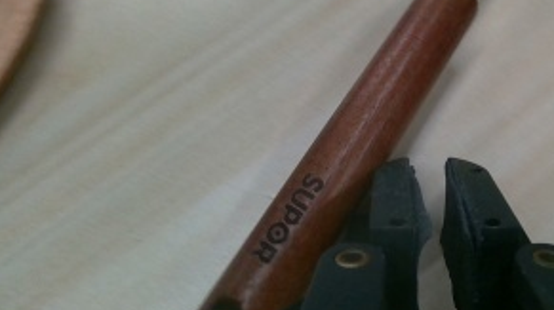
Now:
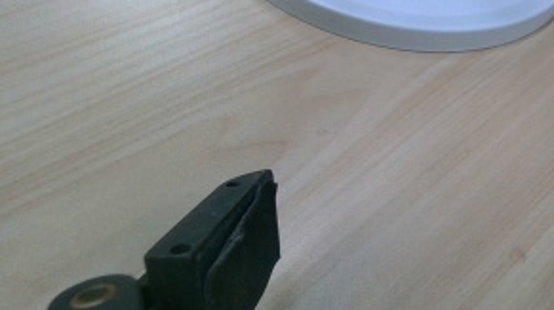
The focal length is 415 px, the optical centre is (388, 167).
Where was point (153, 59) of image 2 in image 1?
out of view
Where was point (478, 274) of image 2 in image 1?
[523, 91]
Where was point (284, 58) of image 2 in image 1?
out of view
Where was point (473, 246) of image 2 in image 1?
[517, 63]
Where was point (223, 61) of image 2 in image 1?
out of view
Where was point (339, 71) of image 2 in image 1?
out of view
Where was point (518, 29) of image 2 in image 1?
out of view
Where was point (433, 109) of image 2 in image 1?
out of view
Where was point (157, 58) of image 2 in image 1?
out of view
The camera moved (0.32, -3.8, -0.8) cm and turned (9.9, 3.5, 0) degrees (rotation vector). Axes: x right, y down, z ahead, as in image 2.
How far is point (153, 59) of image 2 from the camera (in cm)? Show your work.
Same point in image 1: out of view, so can't triangulate
Depth by eye ≈ 16.3 cm
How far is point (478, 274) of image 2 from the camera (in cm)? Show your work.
Same point in image 1: (523, 91)
Lens distortion: small
Without the rotation = (523, 91) rotated by (-9.9, -3.5, 0) degrees = (494, 164)
Shift in y = 164 - 274 = -110 px
Pixels from centre = 164 - 167 = -3 px
Depth = (focal length · move down - pixels from centre · move ahead) / shift = (415 · (-3.8) - (-3) · (-0.8)) / (-110) = (-1577 - 2.4) / (-110) = -1579.4 / (-110) = 14.4 cm
